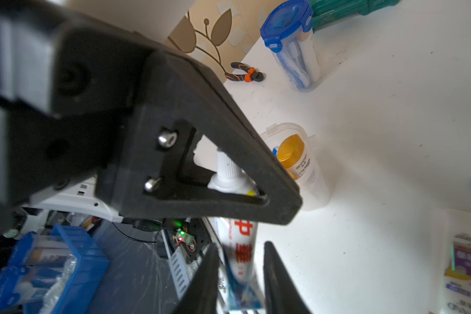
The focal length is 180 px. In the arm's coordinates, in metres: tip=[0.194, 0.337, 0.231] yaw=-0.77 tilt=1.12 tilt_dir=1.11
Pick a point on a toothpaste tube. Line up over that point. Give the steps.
Toothpaste tube: pixel (242, 233)
Where the gripper would land: (241, 253)
Gap right in the picture: about 0.004 m
Gap up in the picture: about 0.009 m
Picture right, in the arm's axes = (cos(yaw), sin(yaw)) = (cos(-0.77), sin(-0.77)) = (0.718, -0.696)
Picture up, in the arm's axes = (-sin(yaw), cos(yaw)) = (0.696, 0.718)
Move = gap right * picture right + gap up * picture up = 0.004 * (0.718, -0.696) + 0.009 * (0.696, 0.718) = (0.009, 0.004) m
New position = tip + move = (0.194, 0.337) + (0.009, 0.004) = (0.203, 0.341) m
Distance to move = sqrt(0.009^2 + 0.004^2) = 0.010 m
Lined up before moving (within 0.02 m)? 0.010 < 0.02, so yes
